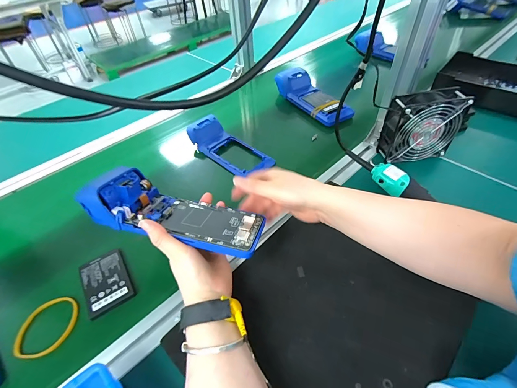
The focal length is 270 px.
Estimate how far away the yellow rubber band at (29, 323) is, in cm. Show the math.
Edge pixels: (75, 299), (16, 357)
Physical size ≈ 10.6 cm
Apparent size = √((75 - 16)² + (357 - 299)²) = 83 px
Distance = focal length · physical size / apparent size = 270 · 10.6 / 83 = 34.5 cm
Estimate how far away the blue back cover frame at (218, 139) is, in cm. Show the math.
Edge pixels: (192, 123), (257, 170)
Physical size ≈ 16.6 cm
Apparent size = √((257 - 192)² + (170 - 123)²) = 80 px
Distance = focal length · physical size / apparent size = 270 · 16.6 / 80 = 56.0 cm
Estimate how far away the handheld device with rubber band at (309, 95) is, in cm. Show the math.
Edge pixels: (281, 71), (342, 122)
Physical size ≈ 19.2 cm
Apparent size = √((342 - 281)² + (122 - 71)²) = 80 px
Distance = focal length · physical size / apparent size = 270 · 19.2 / 80 = 64.8 cm
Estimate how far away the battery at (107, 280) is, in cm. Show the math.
Edge pixels: (96, 258), (114, 307)
Physical size ≈ 7.4 cm
Apparent size = √((114 - 96)² + (307 - 258)²) = 52 px
Distance = focal length · physical size / apparent size = 270 · 7.4 / 52 = 38.4 cm
